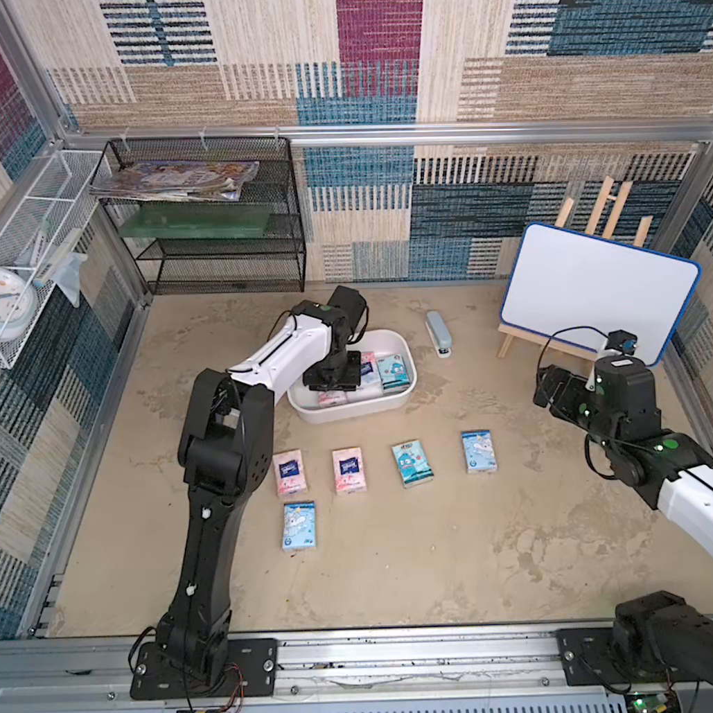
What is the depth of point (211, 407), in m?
0.589
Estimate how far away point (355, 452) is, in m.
0.937
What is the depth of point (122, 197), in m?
0.815
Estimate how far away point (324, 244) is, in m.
1.178
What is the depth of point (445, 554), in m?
0.850
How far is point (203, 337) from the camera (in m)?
1.149
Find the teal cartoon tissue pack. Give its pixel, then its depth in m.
(413, 466), 0.916 m
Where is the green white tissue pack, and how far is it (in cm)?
(393, 369), 104.2 cm
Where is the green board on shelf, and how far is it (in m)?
(150, 219), 1.005 m
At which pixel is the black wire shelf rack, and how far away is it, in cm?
(274, 263), 121.4 cm
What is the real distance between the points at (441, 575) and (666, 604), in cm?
31.6
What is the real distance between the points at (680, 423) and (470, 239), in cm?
56.1
